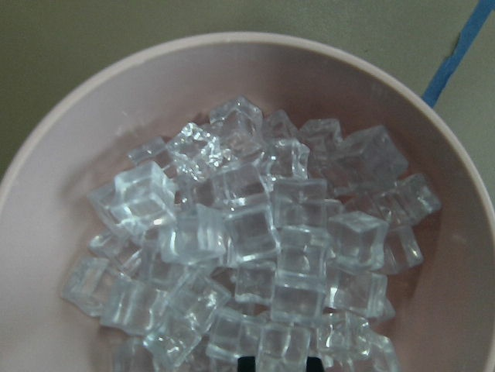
Q1. Suppose the picture is shown in a mirror. Does the pink bowl at pixel (167, 85) then appear on the right?
Options: no | yes
A1. yes

Q2. Does moving the ice at pixel (358, 232) to the image centre require decreasing its x-coordinate?
Options: yes | no
A2. yes

